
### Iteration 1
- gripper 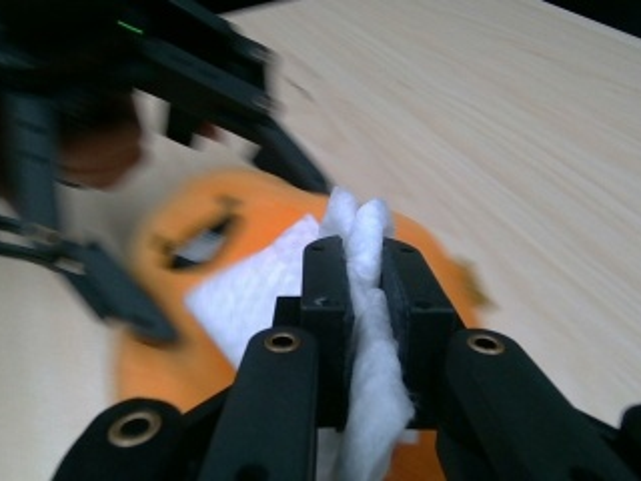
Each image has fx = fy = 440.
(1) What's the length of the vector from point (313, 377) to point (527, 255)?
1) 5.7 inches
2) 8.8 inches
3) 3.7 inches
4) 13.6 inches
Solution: 2) 8.8 inches
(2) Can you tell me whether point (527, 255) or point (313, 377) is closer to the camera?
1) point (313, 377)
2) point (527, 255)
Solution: 1) point (313, 377)
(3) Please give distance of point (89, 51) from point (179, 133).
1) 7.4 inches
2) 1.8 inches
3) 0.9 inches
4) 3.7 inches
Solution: 2) 1.8 inches

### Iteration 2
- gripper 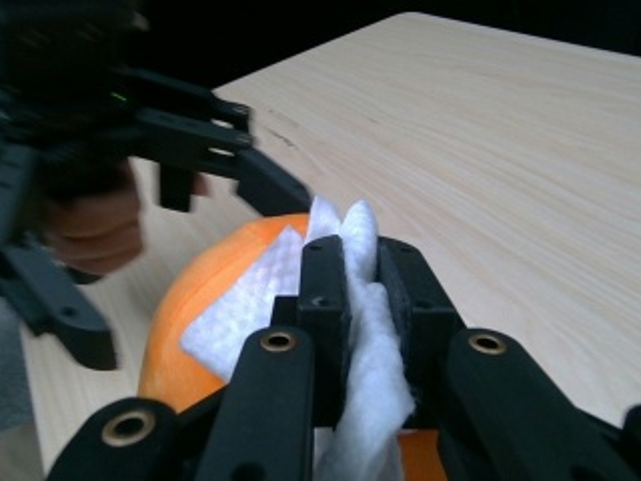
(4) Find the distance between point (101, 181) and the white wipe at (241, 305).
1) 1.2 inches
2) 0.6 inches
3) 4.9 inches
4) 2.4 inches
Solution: 3) 4.9 inches

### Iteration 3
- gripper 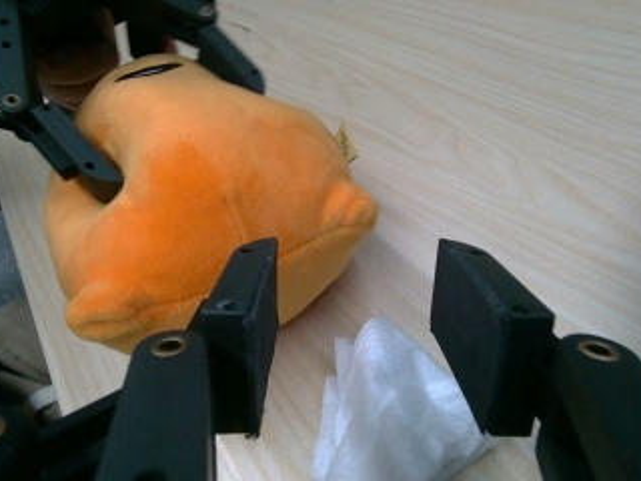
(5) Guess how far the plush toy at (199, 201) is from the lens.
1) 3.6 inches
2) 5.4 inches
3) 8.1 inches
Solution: 2) 5.4 inches
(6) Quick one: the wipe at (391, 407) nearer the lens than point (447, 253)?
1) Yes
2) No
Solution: 2) No
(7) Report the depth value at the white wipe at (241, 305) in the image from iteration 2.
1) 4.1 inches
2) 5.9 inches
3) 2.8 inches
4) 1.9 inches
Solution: 1) 4.1 inches
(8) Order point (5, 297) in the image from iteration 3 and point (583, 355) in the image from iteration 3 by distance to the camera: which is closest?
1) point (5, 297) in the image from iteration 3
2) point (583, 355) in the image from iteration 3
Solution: 2) point (583, 355) in the image from iteration 3

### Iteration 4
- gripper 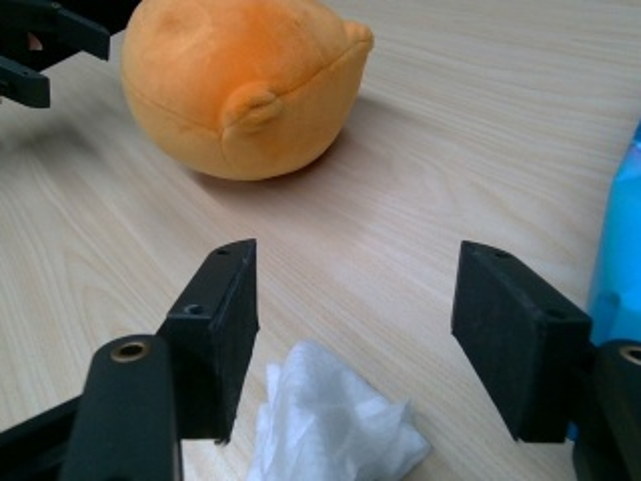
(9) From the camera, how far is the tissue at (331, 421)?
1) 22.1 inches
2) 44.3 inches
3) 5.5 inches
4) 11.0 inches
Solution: 3) 5.5 inches
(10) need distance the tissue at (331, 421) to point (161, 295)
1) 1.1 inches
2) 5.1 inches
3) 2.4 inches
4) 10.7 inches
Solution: 2) 5.1 inches
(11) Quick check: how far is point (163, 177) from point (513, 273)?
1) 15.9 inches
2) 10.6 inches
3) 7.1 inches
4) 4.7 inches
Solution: 2) 10.6 inches
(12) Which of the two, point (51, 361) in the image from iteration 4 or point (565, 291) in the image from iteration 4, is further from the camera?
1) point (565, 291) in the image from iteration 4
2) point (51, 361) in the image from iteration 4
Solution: 2) point (51, 361) in the image from iteration 4
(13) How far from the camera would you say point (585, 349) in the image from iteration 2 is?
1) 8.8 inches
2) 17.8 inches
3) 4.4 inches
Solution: 1) 8.8 inches
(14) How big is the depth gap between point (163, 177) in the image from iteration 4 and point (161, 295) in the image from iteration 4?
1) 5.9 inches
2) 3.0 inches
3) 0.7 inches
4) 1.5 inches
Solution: 2) 3.0 inches
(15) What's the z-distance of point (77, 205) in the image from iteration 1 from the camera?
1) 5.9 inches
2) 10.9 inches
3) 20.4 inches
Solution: 2) 10.9 inches
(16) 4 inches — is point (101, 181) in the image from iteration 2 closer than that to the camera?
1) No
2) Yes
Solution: 1) No
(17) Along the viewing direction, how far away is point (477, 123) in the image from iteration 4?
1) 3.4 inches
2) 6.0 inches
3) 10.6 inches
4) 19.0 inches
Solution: 3) 10.6 inches
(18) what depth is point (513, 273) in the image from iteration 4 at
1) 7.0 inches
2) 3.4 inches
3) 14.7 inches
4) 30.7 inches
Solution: 2) 3.4 inches
